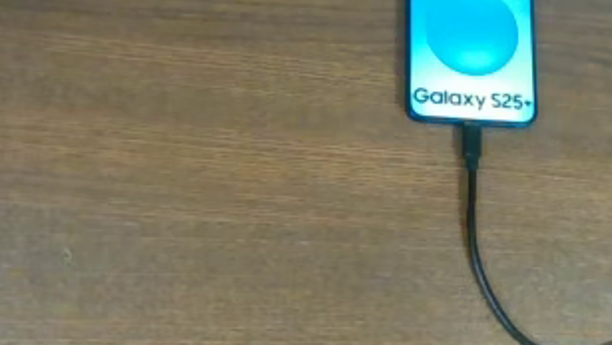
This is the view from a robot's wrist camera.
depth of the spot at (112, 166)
34.9 centimeters
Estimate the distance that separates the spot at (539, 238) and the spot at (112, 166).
23.5 centimeters
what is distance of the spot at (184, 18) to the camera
37.5 centimeters
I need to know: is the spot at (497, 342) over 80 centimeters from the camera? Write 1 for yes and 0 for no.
0
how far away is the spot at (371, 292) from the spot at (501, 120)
12.2 centimeters
